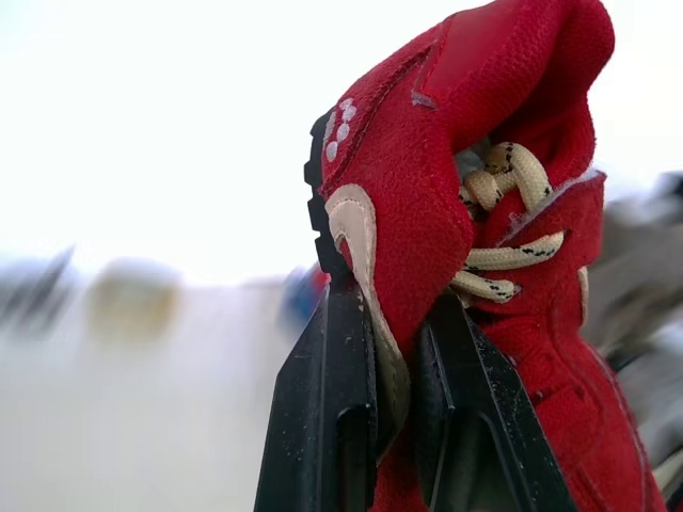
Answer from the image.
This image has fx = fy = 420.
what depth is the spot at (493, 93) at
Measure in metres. I'd say 0.068 metres.
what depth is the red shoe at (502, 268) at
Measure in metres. I'd say 0.080 metres.
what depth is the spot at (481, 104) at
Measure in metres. I'd say 0.069 metres.
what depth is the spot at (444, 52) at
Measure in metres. I'd say 0.075 metres.
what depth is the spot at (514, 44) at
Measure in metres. I'd say 0.066 metres.
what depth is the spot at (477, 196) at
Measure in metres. I'd say 0.084 metres.
